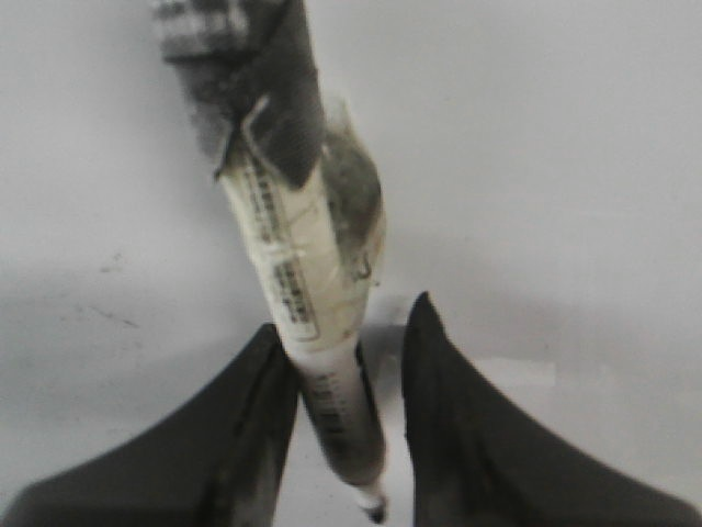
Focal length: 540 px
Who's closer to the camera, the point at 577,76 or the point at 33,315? Of the point at 33,315 and the point at 577,76, the one nearer the lens is the point at 577,76.
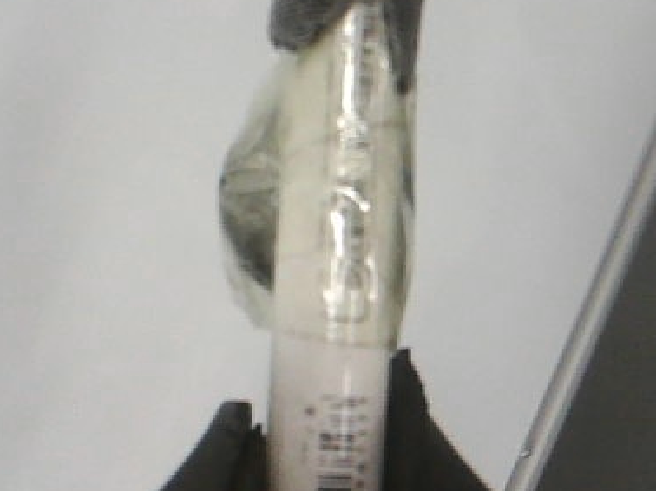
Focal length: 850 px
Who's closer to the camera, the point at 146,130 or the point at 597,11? Of the point at 597,11 and the point at 146,130, the one nearer the lens is the point at 146,130.
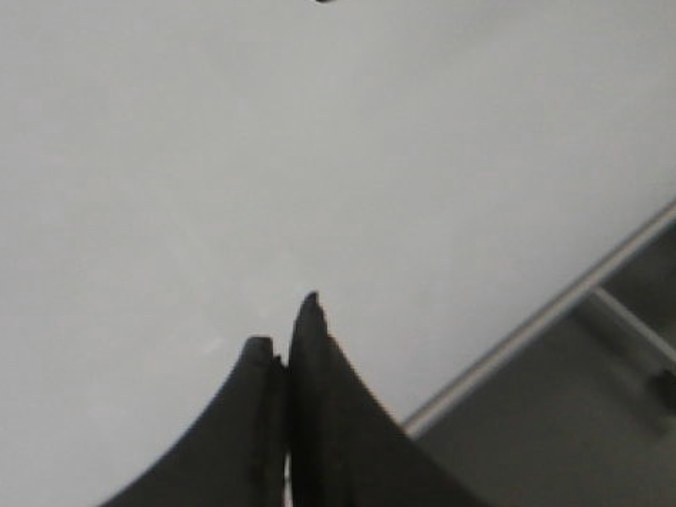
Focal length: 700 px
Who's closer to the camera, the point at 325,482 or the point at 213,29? Of the point at 213,29 and the point at 325,482, the one nearer the lens is the point at 325,482.
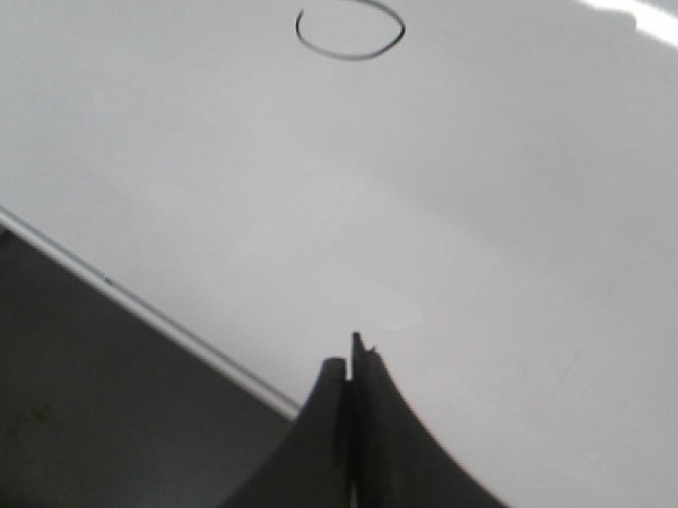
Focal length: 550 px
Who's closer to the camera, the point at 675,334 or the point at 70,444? Of the point at 70,444 and the point at 675,334, the one nearer the lens is the point at 675,334.
